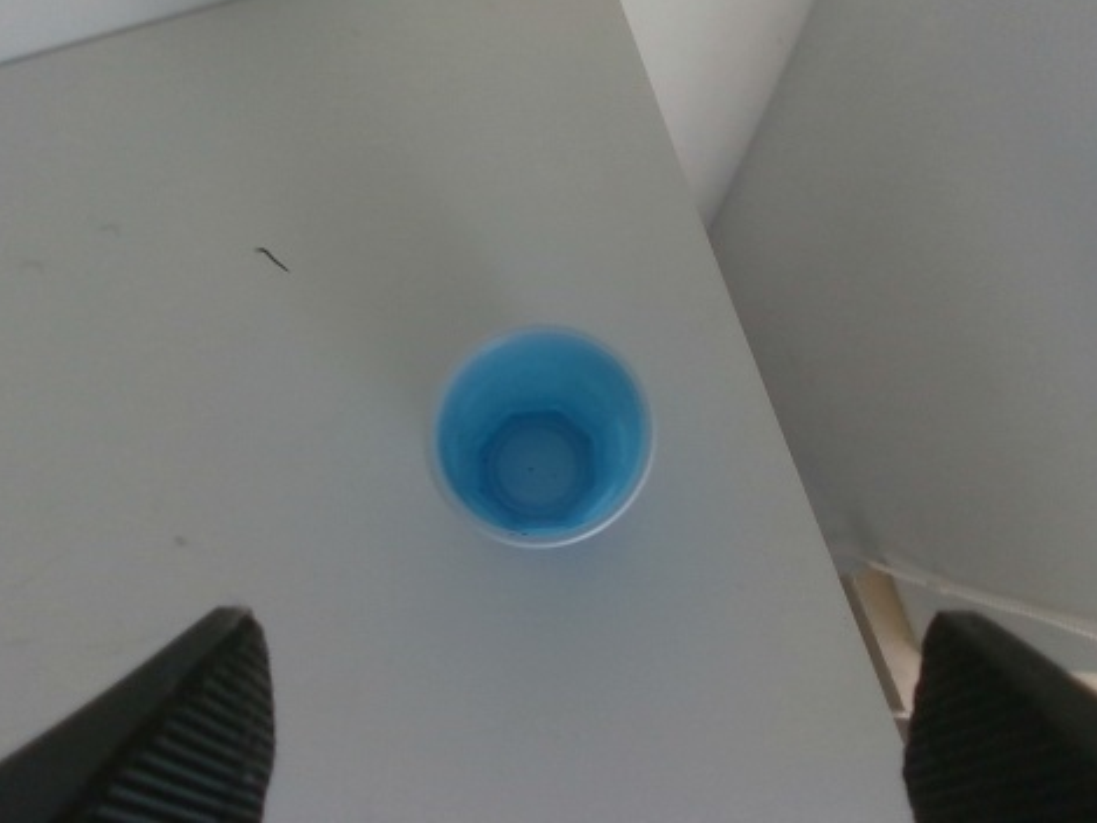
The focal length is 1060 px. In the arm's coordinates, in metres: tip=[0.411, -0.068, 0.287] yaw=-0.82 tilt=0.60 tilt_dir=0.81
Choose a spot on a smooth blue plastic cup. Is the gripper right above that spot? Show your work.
Smooth blue plastic cup: pixel (541, 424)
Where the gripper would land: (586, 672)
Gap right in the image ≈ -0.017 m
Gap up in the image ≈ 0.094 m
Image right, in the arm's axes = (cos(yaw), sin(yaw)) = (cos(-0.82), sin(-0.82)) = (0.682, -0.731)
Image up, in the arm's axes = (-sin(yaw), cos(yaw)) = (0.731, 0.682)
Move = gap right · image right + gap up · image up = -0.017 · (0.682, -0.731) + 0.094 · (0.731, 0.682) = (0.057, 0.077) m
New position = tip + move = (0.411, -0.068) + (0.057, 0.077) = (0.468, 0.009) m
Length of the move = √(0.057² + 0.077²) = 0.096 m
Lined up (within 0.02 m)? 0.096 ≥ 0.02, so no
